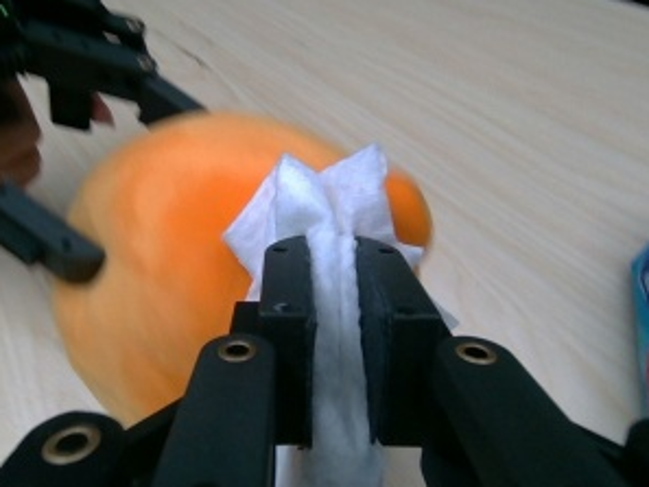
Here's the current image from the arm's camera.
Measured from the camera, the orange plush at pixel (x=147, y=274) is 0.12 m away.
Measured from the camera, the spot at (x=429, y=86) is 0.36 m away.
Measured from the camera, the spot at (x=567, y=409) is 0.20 m away.
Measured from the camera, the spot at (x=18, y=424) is 0.19 m away.
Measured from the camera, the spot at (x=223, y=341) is 0.07 m away.
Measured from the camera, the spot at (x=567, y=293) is 0.24 m away.
